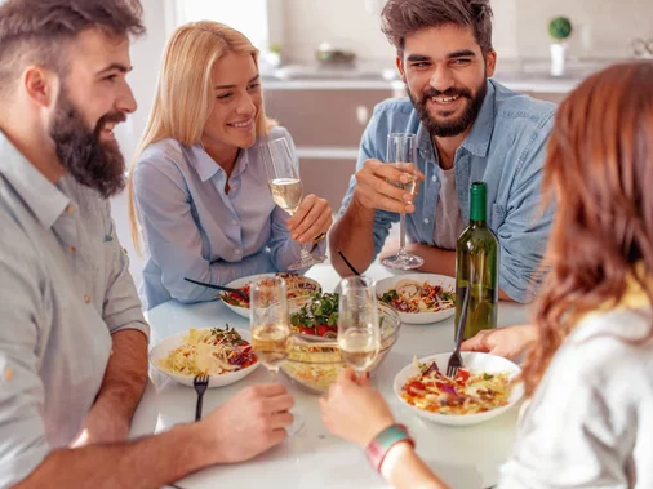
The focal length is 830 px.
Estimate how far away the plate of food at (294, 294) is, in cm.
206.6
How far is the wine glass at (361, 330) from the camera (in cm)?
141.1
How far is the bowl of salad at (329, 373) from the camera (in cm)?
155.9
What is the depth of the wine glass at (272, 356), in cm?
144.2
